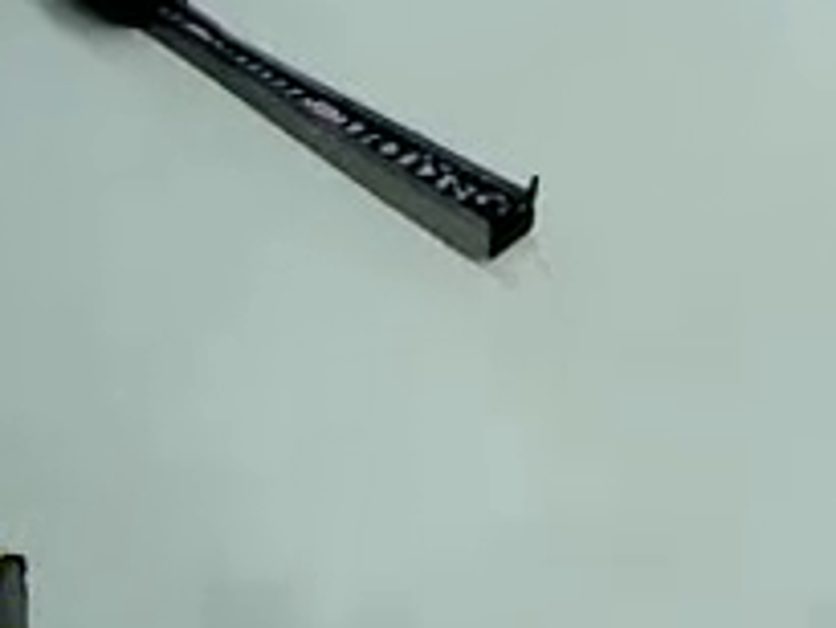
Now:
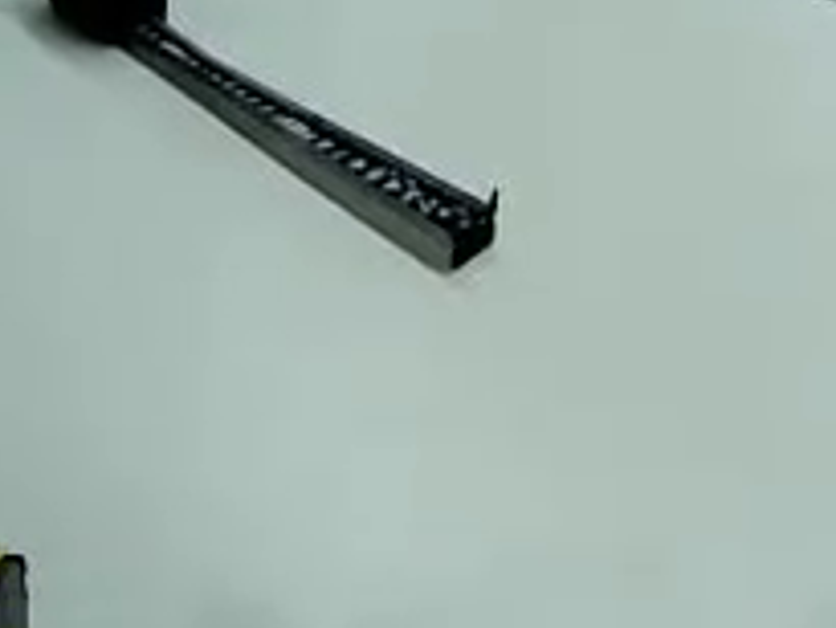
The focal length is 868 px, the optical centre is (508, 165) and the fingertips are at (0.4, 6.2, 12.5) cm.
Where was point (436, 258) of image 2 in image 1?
[472, 246]
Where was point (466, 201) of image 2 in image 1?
[505, 188]
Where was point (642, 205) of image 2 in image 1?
[681, 191]
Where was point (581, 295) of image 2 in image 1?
[616, 283]
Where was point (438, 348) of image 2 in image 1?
[468, 336]
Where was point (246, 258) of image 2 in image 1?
[274, 245]
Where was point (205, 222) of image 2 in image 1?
[232, 208]
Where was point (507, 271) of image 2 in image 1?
[543, 258]
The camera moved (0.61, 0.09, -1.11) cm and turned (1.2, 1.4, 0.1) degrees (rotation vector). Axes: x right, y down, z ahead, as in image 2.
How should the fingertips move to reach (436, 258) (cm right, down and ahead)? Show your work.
Same point in image 1: (472, 246)
Lens distortion: too large to triangulate
Depth ≈ 31.9 cm
Right of the camera = (x - centre x) · depth / focal length = (436 - 508) · 31.9 / 868 = -2.6 cm
Down from the camera = (y - centre y) · depth / focal length = (258 - 165) · 31.9 / 868 = 3.4 cm
From the fingertips = (right, down, depth) - fingertips = (-2.6, 3.4, 31.9) - (0.4, 6.2, 12.5) = (-3.0, -2.8, 19.4) cm
Between the fingers? no
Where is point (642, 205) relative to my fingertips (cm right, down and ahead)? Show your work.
Same point in image 1: (681, 191)
Lens distortion: too large to triangulate
Depth ≈ 36.2 cm
Right of the camera = (x - centre x) · depth / focal length = (642 - 508) · 36.2 / 868 = 5.6 cm
Down from the camera = (y - centre y) · depth / focal length = (205 - 165) · 36.2 / 868 = 1.7 cm
From the fingertips = (right, down, depth) - fingertips = (5.6, 1.7, 36.2) - (0.4, 6.2, 12.5) = (5.2, -4.5, 23.7) cm
Between the fingers? no
